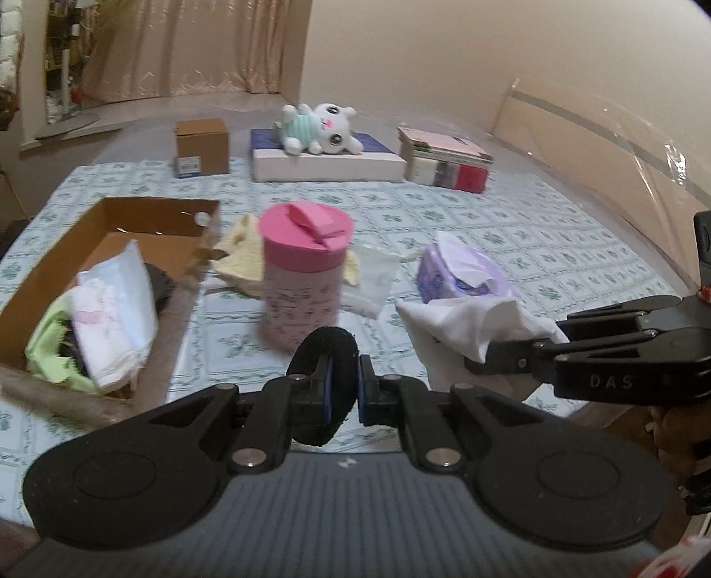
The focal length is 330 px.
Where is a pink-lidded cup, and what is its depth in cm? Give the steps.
Location: (307, 237)
Endpoints: (264, 277), (342, 273)
Span in the image = √((342 - 264)² + (277 - 273)²) = 78 px
Actual span ≈ 7.3 cm
Depth = focal length × actual span / span in the image = 330 × 7.3 / 78 = 30.9 cm
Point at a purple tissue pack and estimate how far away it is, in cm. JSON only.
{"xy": [435, 282], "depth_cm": 41.1}
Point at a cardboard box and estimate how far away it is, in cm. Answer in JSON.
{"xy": [201, 141], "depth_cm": 61.8}
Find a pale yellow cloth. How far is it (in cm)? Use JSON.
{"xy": [243, 266], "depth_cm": 40.5}
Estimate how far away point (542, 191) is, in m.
1.019
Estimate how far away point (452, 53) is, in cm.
139.7
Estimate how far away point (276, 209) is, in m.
0.316
